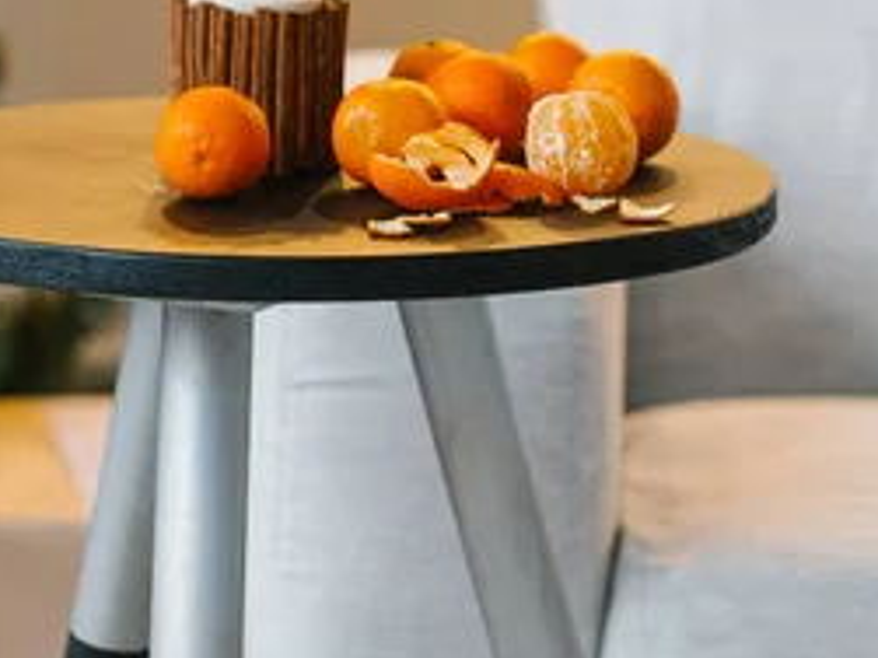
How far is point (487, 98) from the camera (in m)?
2.515
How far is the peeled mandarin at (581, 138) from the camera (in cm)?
244.5
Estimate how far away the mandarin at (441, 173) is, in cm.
240.0
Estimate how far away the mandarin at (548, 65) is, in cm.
262.2
